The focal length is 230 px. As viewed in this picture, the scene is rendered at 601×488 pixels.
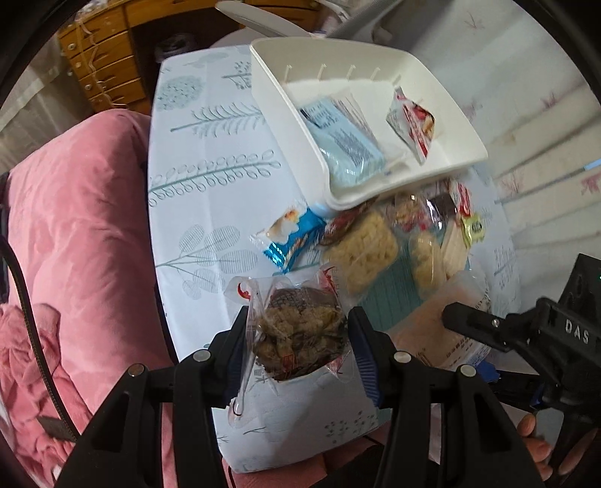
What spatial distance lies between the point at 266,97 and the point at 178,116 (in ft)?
0.420

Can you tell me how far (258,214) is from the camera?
0.796ft

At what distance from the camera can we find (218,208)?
0.234 metres

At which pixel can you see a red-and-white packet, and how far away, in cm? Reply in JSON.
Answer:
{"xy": [411, 120], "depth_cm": 26.6}

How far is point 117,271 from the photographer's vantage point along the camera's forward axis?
33.8cm

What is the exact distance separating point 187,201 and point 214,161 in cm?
5.7

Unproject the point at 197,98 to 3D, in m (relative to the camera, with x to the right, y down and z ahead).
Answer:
(-0.145, -0.221, 0.250)

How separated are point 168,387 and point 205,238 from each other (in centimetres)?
18.4

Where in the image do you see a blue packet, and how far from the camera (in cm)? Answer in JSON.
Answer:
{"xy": [291, 233], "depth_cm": 22.2}

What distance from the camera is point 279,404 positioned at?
0.693 ft

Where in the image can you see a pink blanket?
(75, 244)

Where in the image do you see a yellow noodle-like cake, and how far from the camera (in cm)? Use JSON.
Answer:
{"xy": [368, 248], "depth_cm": 23.5}

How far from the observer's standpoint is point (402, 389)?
5.9 cm

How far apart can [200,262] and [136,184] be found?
41.3 centimetres

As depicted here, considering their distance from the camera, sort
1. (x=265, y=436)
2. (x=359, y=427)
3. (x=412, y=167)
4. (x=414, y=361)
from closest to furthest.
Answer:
(x=414, y=361)
(x=265, y=436)
(x=359, y=427)
(x=412, y=167)

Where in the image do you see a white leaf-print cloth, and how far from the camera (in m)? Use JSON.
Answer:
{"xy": [210, 188], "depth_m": 0.235}

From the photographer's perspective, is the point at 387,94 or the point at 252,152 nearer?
the point at 252,152

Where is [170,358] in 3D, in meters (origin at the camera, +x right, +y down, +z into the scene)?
(-0.308, 0.247, 0.449)

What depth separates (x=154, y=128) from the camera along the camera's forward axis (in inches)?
9.07

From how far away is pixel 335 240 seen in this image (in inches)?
8.89

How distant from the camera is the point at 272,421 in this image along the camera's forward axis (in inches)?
8.07

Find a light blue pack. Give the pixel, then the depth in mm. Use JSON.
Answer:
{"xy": [346, 146], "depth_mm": 237}

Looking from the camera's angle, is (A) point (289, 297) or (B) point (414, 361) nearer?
(B) point (414, 361)
